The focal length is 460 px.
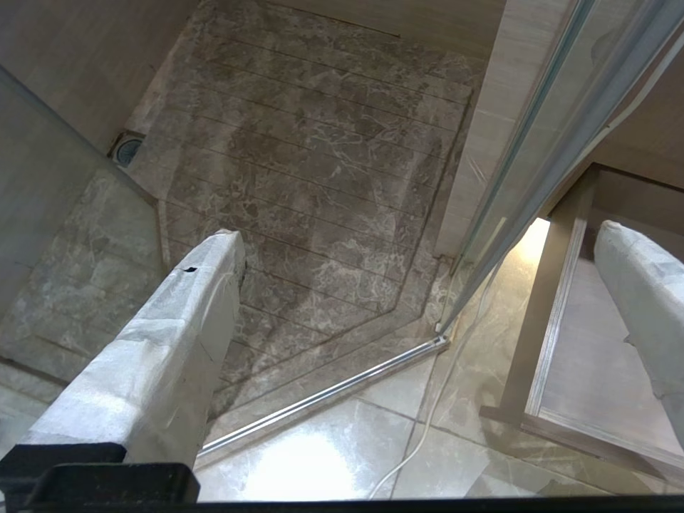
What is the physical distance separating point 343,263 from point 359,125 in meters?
0.323

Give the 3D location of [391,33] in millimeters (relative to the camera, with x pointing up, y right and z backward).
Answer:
(532, 120, -1103)

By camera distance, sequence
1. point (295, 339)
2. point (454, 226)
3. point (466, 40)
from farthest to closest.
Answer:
1. point (466, 40)
2. point (295, 339)
3. point (454, 226)

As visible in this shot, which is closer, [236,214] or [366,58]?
[236,214]

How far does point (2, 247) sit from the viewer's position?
0.878m

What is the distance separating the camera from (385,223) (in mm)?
961

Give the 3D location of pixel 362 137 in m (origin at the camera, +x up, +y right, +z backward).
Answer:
(0.263, 0.047, -1.027)

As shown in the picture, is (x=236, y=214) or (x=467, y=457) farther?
(x=236, y=214)

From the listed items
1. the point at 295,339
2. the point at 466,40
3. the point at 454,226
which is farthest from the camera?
the point at 466,40

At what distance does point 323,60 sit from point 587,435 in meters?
0.946

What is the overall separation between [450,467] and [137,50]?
1.056 metres

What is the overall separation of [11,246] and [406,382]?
765 mm

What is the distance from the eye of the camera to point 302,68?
3.573 feet

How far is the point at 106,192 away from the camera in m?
0.995

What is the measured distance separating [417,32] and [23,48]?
29.96 inches

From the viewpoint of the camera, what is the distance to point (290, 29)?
1125 mm

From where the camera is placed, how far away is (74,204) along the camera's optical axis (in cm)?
99.4

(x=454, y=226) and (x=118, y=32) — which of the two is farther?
(x=118, y=32)

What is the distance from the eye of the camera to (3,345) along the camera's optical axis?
2.981 ft

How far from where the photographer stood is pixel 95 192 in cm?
100.3

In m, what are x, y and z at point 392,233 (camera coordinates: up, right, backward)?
(0.048, 0.105, -0.954)

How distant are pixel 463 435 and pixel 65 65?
99.3 centimetres

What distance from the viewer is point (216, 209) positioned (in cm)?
98.3
